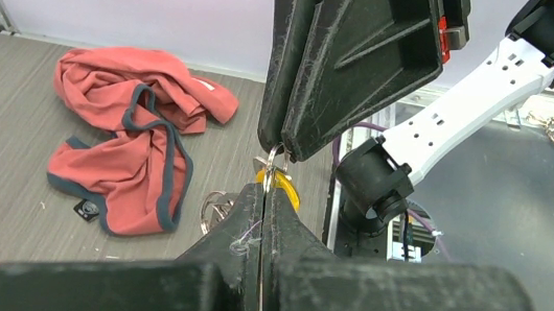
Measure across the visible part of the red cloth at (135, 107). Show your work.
Real size ≈ 26.4 cm
Endpoints: (89, 199), (164, 52)
Apparent size = √((164 - 89)² + (199 - 52)²) = 165 px
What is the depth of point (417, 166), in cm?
45.1
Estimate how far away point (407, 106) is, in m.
0.73
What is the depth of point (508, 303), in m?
0.03
